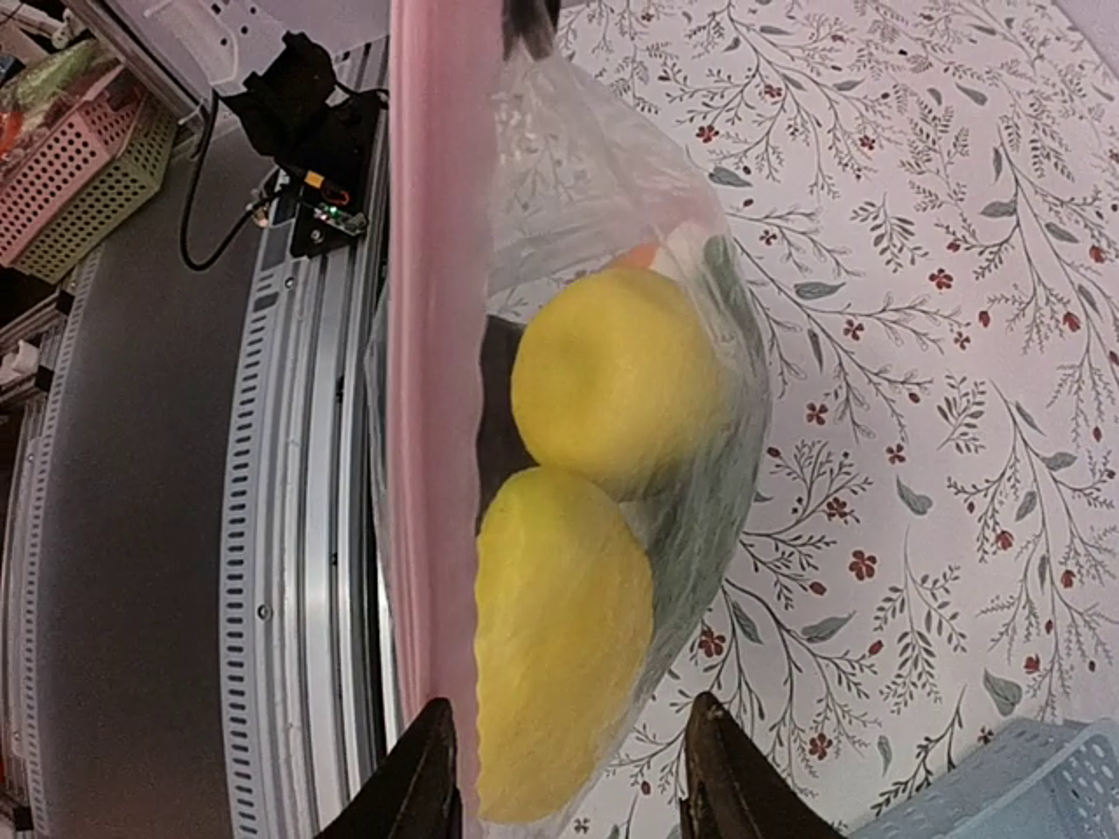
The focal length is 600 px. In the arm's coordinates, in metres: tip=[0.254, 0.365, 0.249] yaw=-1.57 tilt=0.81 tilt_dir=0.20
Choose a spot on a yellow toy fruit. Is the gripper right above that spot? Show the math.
Yellow toy fruit: pixel (616, 371)
Spot straight below the gripper: (653, 656)
Error right in the picture ≈ 0.006 m (measured parallel to the ground, though from here the point appears left of the landing spot)
Error up in the picture ≈ 0.086 m
Picture right, in the arm's axes = (cos(yaw), sin(yaw)) = (cos(-1.57), sin(-1.57)) = (0.001, -1.000)
Picture up, in the arm's axes = (-sin(yaw), cos(yaw)) = (1.000, 0.001)
Move = error right · picture right + error up · picture up = 0.006 · (0.001, -1.000) + 0.086 · (1.000, 0.001) = (0.086, -0.006) m
Goal = tip + move = (0.254, 0.365) + (0.086, -0.006) = (0.340, 0.359) m
Length of the move = √(0.086² + (-0.006)²) = 0.086 m
Lined up (within 0.02 m)? 0.086 ≥ 0.02, so no
